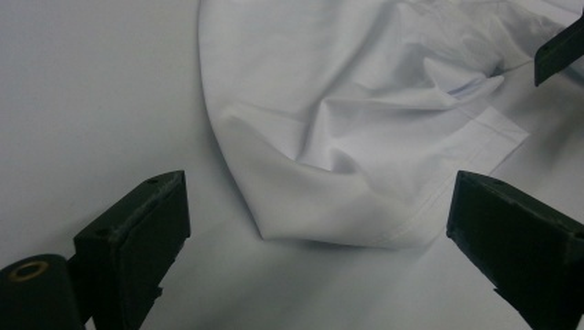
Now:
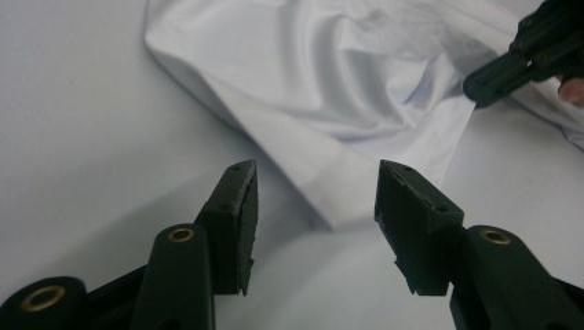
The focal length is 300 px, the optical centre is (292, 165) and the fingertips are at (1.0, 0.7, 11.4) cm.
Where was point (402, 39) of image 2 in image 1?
[461, 20]
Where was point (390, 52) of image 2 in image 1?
[448, 36]
